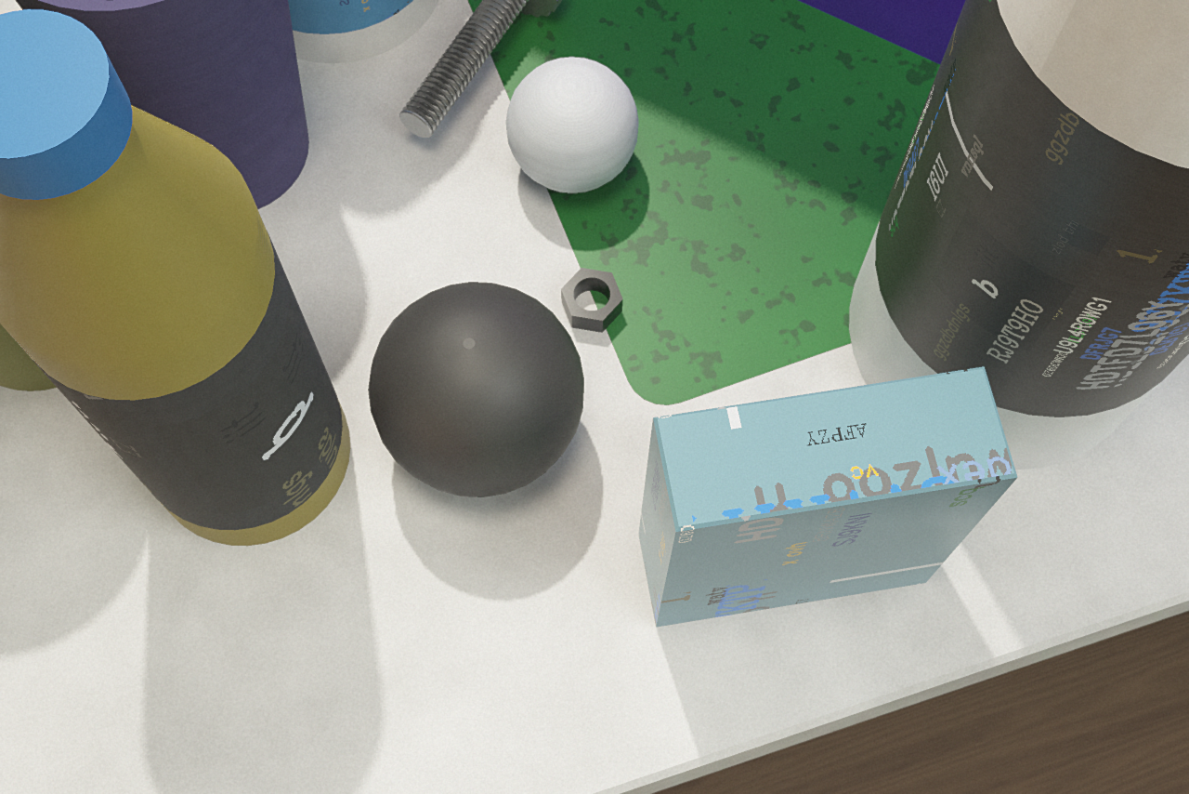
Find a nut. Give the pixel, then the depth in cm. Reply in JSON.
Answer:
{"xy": [592, 284], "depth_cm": 40.8}

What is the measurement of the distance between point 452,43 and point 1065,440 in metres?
0.22

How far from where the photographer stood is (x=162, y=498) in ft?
1.17

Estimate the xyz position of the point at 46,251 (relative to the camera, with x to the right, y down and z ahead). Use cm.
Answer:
(-9.9, -2.6, 24.9)

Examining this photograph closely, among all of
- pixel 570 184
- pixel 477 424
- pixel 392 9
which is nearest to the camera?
pixel 477 424

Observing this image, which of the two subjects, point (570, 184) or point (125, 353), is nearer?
point (125, 353)

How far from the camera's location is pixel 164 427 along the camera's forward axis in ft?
0.98

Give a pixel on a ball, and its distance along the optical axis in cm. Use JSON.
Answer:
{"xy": [476, 389], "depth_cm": 33.9}

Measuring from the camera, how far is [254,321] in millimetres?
288

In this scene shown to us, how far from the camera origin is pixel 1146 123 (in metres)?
0.24

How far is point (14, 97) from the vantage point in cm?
22.9

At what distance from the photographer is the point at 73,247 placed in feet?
0.81

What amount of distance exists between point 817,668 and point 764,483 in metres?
0.09

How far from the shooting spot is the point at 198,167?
26.6 cm

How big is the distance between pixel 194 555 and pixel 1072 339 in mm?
237

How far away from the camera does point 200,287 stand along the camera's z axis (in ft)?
0.88

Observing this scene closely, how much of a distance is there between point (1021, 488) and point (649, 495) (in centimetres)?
12.1

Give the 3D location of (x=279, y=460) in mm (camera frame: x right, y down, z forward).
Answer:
(-78, 16, 340)

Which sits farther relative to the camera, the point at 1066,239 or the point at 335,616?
the point at 335,616
